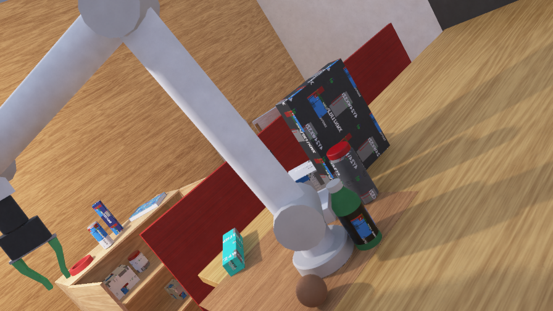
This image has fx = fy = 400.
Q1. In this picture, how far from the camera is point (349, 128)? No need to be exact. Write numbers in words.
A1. Forty-one inches

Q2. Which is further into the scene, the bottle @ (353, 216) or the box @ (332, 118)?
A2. The box

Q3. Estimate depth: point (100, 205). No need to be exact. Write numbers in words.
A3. Seventy-seven inches

